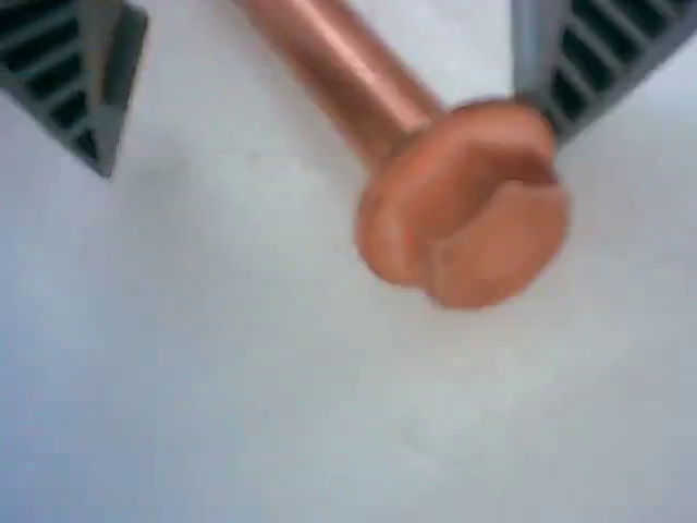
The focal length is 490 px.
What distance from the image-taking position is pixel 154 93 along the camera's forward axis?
102 millimetres

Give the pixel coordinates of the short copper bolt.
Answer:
[468,218]

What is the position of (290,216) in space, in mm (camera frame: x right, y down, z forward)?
(-11, -9, 114)

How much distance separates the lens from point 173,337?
12.7cm

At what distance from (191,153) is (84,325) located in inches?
2.12

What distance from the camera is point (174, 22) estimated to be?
0.320 ft

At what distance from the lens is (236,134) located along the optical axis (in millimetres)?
106

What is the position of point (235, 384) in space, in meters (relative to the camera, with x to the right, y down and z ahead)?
(-0.027, 0.035, 0.134)

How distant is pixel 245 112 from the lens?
0.104 m

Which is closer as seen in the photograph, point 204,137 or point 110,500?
point 204,137

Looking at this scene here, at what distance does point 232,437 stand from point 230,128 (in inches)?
3.44

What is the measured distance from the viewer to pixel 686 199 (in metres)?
0.116

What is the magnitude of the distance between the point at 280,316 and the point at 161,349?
32 mm

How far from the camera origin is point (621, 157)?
4.42 inches

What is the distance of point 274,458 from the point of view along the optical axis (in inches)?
5.74

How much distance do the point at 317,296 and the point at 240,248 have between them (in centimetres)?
2.3
